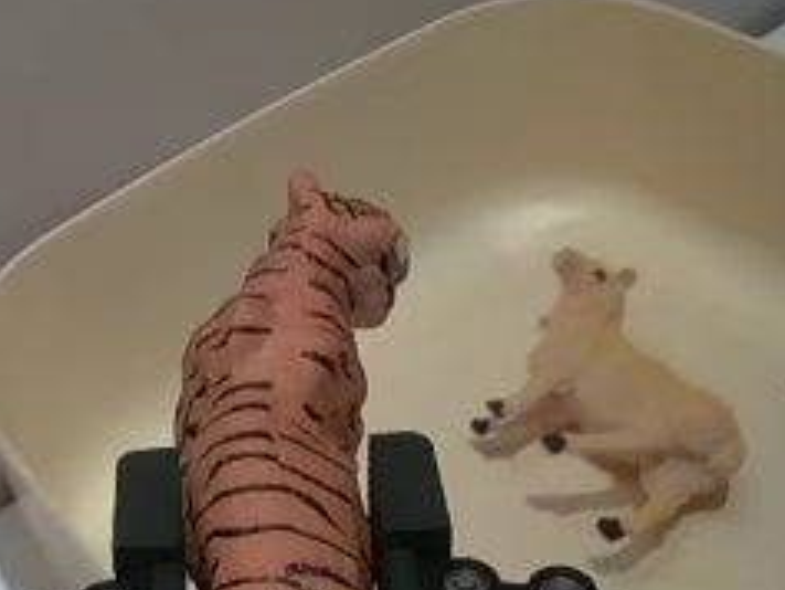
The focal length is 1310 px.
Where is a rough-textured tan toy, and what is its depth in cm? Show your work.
Pixel: (601, 399)
Edge pixels: (536, 347), (727, 479)
Apparent span = sqrt((727 - 536)**2 + (479 - 347)**2) = 232 px
Real span ~ 6.1 cm
Distance from the camera = focal length * real span / apparent span = 1310 * 6.1 / 232 = 34.4 cm
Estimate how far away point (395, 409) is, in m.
0.391
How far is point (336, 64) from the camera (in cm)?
39.7
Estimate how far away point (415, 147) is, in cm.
42.1
